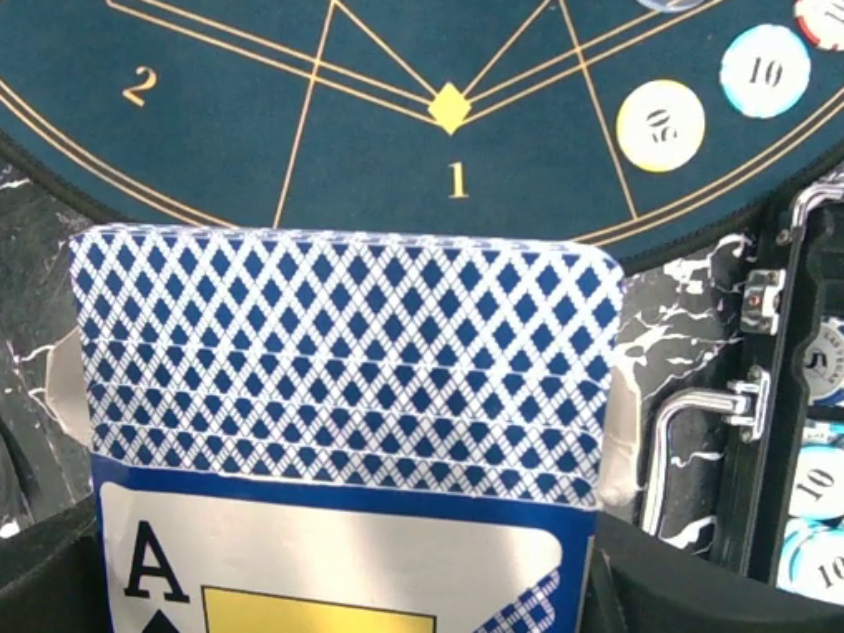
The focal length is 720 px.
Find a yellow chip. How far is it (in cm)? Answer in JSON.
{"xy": [662, 110], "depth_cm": 32.6}
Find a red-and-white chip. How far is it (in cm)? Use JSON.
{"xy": [828, 7], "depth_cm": 32.1}
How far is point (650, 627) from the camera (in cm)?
7.1
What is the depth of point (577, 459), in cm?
7.9
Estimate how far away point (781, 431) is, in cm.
31.3
